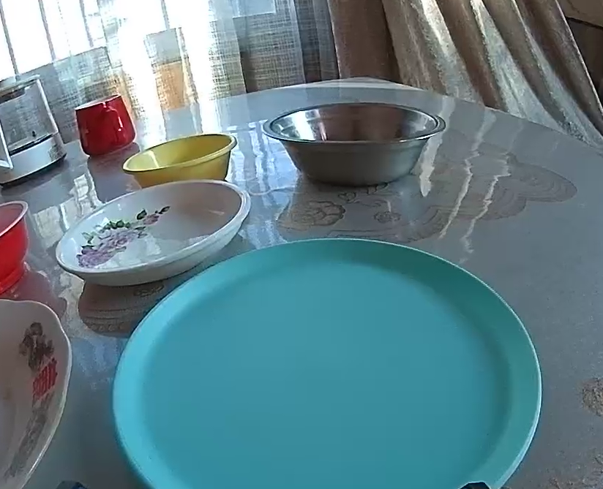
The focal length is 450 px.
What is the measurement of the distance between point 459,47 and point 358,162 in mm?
921

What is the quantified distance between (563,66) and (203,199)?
1458 millimetres

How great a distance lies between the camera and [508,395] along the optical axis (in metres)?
0.18

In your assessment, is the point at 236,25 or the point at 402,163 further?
the point at 236,25

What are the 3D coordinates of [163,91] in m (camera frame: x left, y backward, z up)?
(0.359, -1.138, 0.431)

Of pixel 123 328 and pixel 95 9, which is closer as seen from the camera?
pixel 123 328

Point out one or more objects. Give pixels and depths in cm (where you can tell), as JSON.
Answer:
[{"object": "round teal plate", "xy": [326, 389], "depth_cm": 19.6}, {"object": "steel bowl", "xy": [355, 137]}, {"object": "yellow bowl", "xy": [183, 159]}, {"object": "red mug", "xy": [105, 125], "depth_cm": 63.8}, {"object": "glass kettle", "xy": [15, 137]}, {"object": "small floral plate", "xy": [158, 230], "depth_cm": 36.0}]

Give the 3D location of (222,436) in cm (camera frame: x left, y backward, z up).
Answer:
(3.3, -17.6, -8.1)

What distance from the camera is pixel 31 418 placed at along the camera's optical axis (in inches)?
6.23

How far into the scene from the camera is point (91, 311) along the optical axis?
0.28 metres

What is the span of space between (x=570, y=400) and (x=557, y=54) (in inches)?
59.27

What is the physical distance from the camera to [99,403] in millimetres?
202

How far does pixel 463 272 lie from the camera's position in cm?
24.9

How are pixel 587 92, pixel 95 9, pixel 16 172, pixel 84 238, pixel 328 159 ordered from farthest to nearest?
pixel 587 92, pixel 95 9, pixel 16 172, pixel 328 159, pixel 84 238

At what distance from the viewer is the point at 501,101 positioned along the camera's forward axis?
3.651ft

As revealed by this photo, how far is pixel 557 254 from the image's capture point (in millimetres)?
293

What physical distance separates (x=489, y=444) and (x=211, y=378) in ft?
0.43

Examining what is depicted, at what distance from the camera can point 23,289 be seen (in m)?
0.32
